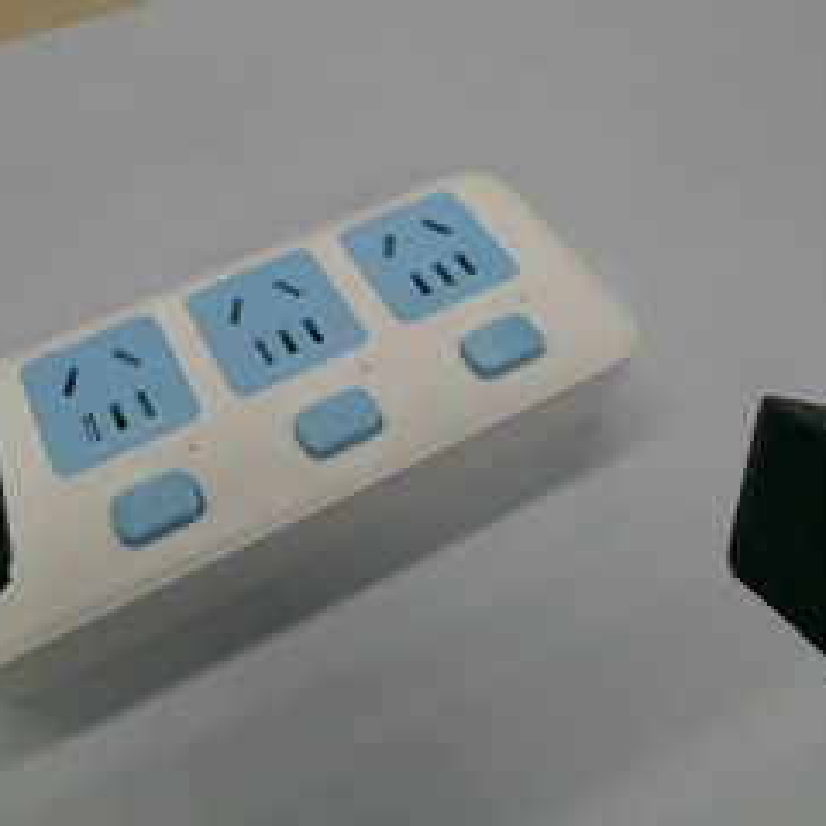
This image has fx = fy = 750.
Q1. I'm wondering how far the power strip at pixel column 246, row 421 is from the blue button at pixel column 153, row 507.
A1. 2.7 cm

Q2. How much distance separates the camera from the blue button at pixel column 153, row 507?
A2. 15.1 cm

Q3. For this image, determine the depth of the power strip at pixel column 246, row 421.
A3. 16.2 cm

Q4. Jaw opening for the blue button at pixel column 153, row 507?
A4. 1.2 cm

